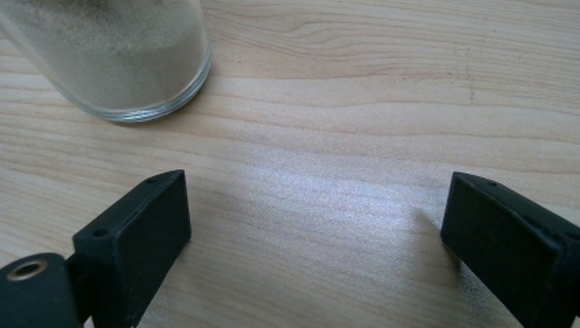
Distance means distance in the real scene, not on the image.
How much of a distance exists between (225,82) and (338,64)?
66mm

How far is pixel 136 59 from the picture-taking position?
0.390 feet

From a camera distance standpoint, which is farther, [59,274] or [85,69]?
[85,69]

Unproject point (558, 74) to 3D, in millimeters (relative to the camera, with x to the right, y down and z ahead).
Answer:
(152, -50, 167)

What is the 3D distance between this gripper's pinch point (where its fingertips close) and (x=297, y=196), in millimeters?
26

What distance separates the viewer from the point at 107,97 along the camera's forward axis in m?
0.132

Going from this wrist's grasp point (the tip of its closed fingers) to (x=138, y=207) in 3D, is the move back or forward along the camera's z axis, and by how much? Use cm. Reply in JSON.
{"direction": "back", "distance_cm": 4.2}

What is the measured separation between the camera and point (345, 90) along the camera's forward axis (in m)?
0.163

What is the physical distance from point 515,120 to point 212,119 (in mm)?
157

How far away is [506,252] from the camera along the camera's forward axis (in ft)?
0.238

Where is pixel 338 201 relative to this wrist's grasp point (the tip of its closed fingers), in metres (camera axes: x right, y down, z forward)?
(0.013, 0.011, 0.023)

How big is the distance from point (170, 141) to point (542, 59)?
0.214 metres

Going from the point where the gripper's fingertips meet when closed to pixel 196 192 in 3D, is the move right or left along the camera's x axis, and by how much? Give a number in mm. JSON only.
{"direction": "left", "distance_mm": 52}

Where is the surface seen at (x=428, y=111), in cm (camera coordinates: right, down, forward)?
(7.4, -2.8, 15.7)

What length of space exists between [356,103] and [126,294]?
0.438ft

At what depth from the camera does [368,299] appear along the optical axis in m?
0.118

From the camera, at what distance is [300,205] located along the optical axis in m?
0.135

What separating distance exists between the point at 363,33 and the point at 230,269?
0.154 metres

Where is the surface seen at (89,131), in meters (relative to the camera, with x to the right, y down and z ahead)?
(-0.103, -0.016, 0.152)

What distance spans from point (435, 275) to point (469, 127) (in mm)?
78

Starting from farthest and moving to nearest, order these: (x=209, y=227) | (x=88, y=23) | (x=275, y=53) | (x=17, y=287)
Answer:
1. (x=275, y=53)
2. (x=209, y=227)
3. (x=88, y=23)
4. (x=17, y=287)

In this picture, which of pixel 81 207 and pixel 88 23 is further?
pixel 81 207

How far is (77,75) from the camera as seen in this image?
0.389 feet

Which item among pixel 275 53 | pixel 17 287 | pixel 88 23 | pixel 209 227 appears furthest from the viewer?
pixel 275 53

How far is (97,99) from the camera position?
13.2 centimetres

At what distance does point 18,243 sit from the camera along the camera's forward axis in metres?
0.128

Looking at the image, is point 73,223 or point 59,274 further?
point 73,223
